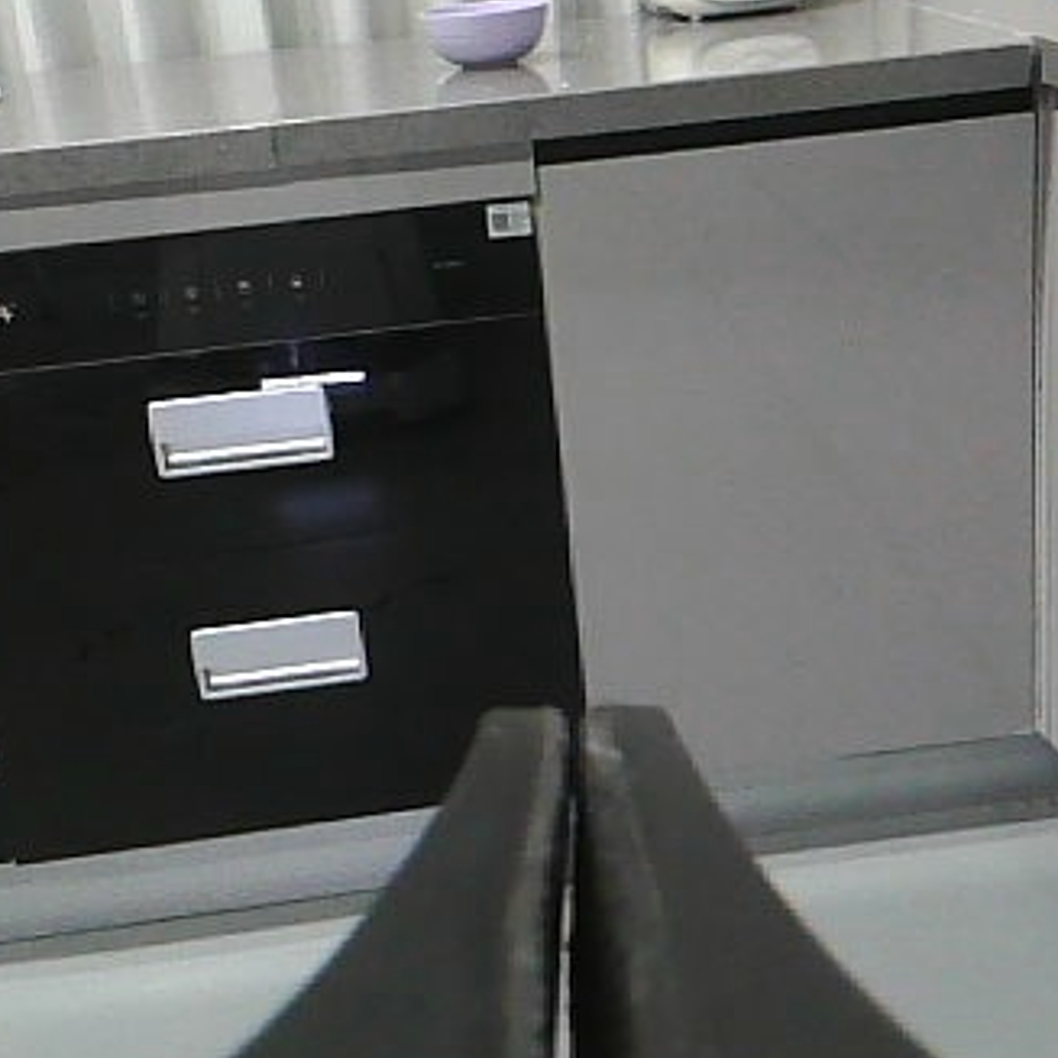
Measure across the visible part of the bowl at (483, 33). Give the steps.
Physical size ≈ 11.3 cm
Endpoints: (430, 39), (543, 27)
Apparent size = √((543 − 430)² + (39 − 27)²) = 114 px
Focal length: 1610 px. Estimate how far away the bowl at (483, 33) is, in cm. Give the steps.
Distance from the camera = focal length × physical size / apparent size = 1610 × 11.3 / 114 = 159.6 cm
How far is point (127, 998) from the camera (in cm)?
161.4
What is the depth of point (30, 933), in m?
1.696
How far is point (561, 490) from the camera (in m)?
1.568
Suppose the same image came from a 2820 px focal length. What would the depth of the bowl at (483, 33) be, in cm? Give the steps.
Distance from the camera = focal length × physical size / apparent size = 2820 × 11.3 / 114 = 279.5 cm
